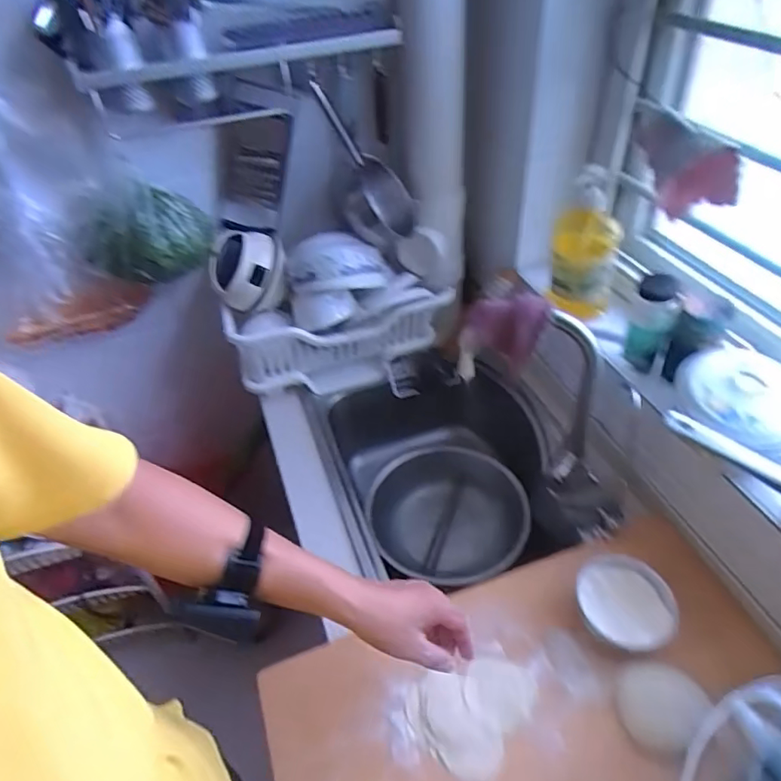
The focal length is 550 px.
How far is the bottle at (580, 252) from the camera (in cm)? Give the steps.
Edges: (602, 167), (569, 314)
True span ≈ 25.7 cm
Span in the image = √((602 − 569)² + (314 − 167)²) = 151 px
Distance = focal length × true span ÷ span in the image = 550 × 25.7 ÷ 151 = 93.6 cm
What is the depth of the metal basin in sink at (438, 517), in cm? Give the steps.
Edges: (367, 516), (531, 516)
True span ≈ 34.8 cm
Span in the image = 531 − 367 = 164 px
Distance = focal length × true span ÷ span in the image = 550 × 34.8 ÷ 164 = 116.7 cm
